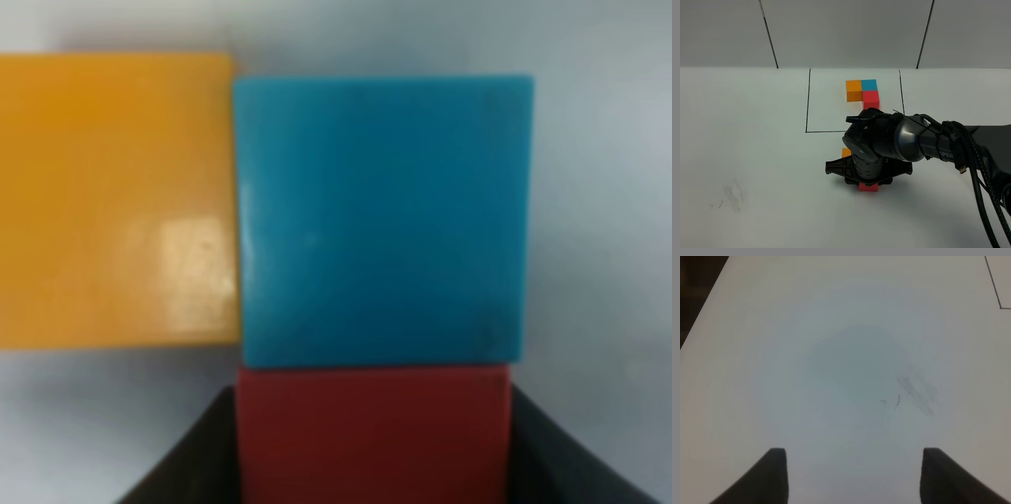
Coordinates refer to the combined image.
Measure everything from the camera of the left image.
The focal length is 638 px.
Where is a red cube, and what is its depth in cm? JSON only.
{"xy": [372, 430], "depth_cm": 10.3}
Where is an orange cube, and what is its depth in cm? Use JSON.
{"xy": [116, 200], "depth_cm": 10.1}
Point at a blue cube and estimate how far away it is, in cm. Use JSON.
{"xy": [383, 210], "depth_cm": 9.7}
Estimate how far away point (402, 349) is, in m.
0.101
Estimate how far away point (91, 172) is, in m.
0.100
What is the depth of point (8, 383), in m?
0.132
